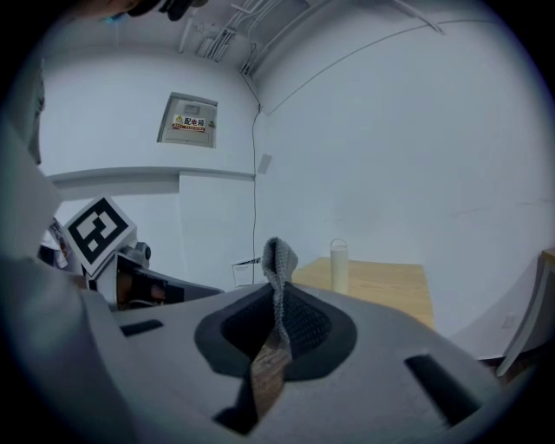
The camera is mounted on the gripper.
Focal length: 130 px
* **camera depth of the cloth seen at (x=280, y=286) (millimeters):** 95
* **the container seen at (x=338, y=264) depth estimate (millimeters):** 386
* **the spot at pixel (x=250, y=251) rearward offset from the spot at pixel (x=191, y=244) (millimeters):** 310
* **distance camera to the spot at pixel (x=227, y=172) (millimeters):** 1029
